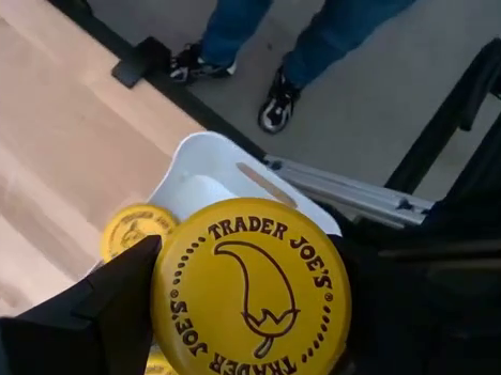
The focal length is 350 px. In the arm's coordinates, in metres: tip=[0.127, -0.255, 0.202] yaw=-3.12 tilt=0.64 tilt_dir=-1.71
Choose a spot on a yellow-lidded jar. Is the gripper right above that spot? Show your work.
Yellow-lidded jar: pixel (251, 291)
Spot straight below the gripper: (241, 256)
Offset right in the image ≈ -0.003 m
Offset up in the image ≈ -0.012 m
Image right, in the arm's axes = (cos(yaw), sin(yaw)) = (cos(-3.12), sin(-3.12)) = (-1.000, -0.022)
Image up, in the arm's axes = (-sin(yaw), cos(yaw)) = (0.022, -1.000)
Move = offset right × image right + offset up × image up = -0.003 × (-1.000, -0.022) + (-0.012) × (0.022, -1.000) = (0.003, 0.012) m
Goal = tip + move = (0.127, -0.255) + (0.003, 0.012) = (0.130, -0.243) m
Distance to move = √(0.003² + 0.012²) = 0.012 m
Lined up (within 0.02 m)? 0.012 < 0.02, so yes
